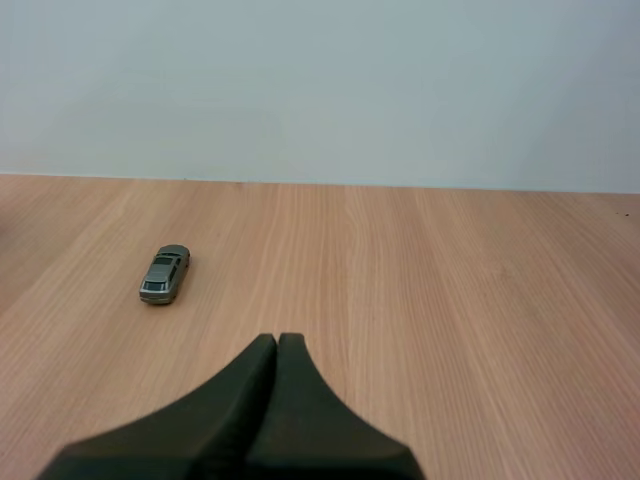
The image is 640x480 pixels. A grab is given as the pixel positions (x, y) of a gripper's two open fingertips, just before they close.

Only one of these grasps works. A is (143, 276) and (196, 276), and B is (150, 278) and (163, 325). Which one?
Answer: A

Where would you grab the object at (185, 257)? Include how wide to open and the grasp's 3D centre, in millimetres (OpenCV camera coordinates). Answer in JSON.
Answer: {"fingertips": [[140, 270], [195, 292]], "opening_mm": 61, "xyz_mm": [-130, 31, 324]}

